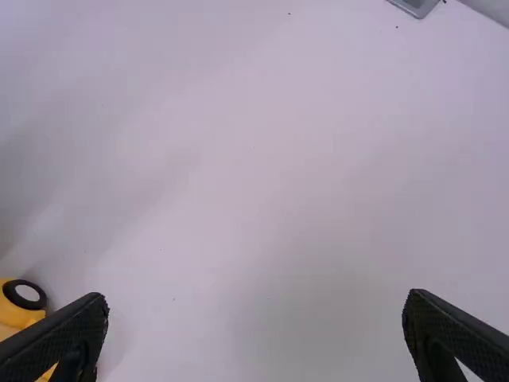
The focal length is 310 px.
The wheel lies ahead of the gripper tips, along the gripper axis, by 8.9 centimeters.
